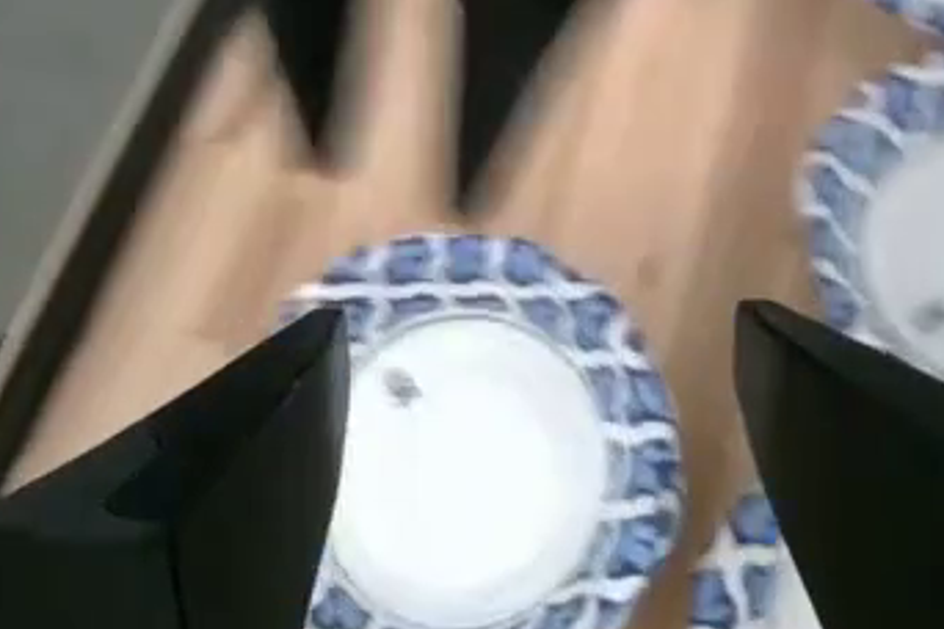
**what's the forward distance to the blue-rimmed bowl @ <487, 442> from the fingertips along the gripper's axis
Measure in inches. Answer in a sentence.**
The approach depth from the fingertips to the blue-rimmed bowl @ <487, 442> is about 9.0 in.

